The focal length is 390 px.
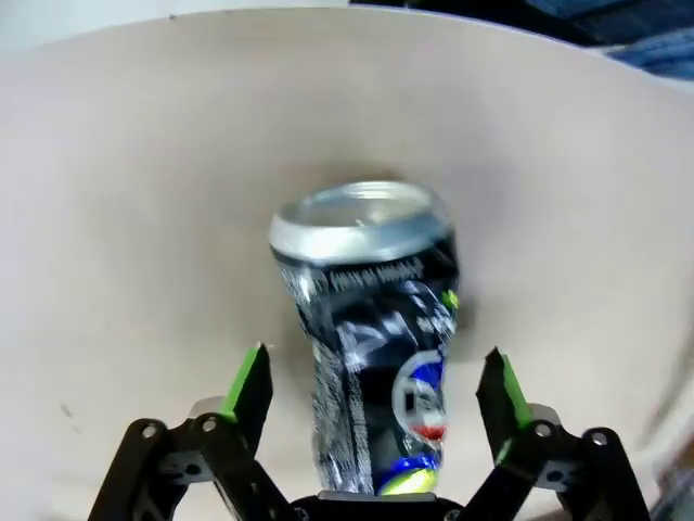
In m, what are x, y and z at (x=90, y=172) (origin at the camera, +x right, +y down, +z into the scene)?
(-0.092, -0.034, 0.117)

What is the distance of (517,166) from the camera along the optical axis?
0.425 feet

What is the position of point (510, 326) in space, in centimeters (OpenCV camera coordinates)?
(6.9, 2.5, 15.6)

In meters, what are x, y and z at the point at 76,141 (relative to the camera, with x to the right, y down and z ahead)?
(-0.097, -0.045, 0.112)

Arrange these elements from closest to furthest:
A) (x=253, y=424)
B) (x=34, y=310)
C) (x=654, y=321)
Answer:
(x=253, y=424) → (x=34, y=310) → (x=654, y=321)

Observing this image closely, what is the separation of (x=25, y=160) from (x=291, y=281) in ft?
0.392

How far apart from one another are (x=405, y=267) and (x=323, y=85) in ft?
0.212

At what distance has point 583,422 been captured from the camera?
0.620 feet

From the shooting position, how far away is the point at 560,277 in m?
0.149

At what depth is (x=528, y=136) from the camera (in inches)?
4.93

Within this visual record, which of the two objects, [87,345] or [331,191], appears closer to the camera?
[331,191]

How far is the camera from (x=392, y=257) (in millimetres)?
96

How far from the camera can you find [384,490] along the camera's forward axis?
123 millimetres

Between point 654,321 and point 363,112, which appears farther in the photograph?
point 654,321

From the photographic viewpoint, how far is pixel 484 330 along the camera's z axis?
0.155 m

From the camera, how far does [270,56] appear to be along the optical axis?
0.361ft

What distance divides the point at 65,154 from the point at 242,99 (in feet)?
0.232

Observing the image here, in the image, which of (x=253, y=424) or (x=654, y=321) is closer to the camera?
(x=253, y=424)

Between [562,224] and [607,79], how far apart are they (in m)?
0.063

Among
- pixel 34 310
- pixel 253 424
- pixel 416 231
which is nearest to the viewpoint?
pixel 416 231

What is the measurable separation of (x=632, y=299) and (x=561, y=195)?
77mm

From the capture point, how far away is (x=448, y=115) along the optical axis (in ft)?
0.398

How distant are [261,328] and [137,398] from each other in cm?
7.5
